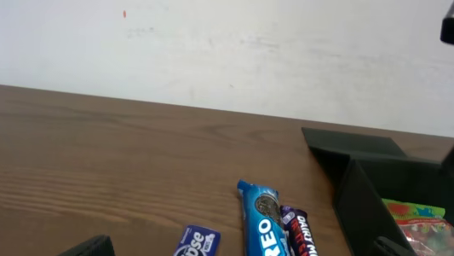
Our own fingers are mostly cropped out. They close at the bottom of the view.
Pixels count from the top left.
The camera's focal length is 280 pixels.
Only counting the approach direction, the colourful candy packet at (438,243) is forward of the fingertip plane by 170mm.
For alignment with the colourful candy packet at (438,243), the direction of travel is right.
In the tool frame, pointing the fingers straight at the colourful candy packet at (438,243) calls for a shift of 232mm to the right and 162mm down.
